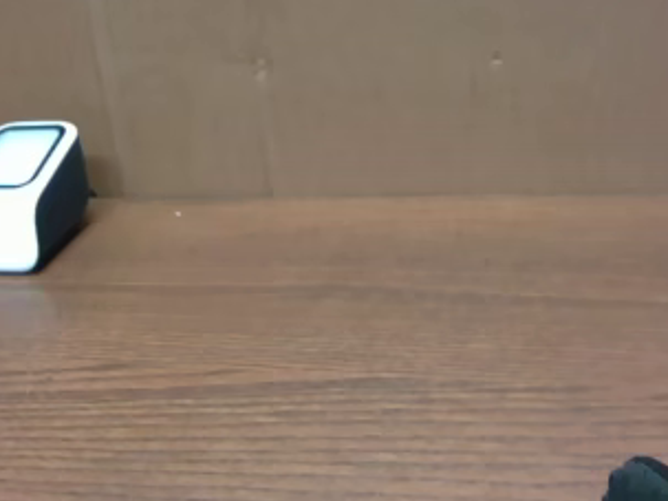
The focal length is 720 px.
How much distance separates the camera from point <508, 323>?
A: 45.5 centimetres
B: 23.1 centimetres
A
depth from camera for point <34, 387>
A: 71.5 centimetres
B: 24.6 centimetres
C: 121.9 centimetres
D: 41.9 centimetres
D
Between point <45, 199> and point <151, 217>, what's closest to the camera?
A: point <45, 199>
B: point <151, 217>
A
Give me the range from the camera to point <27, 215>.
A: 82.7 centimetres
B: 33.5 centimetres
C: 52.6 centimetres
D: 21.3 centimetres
C
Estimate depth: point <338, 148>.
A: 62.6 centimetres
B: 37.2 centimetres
A
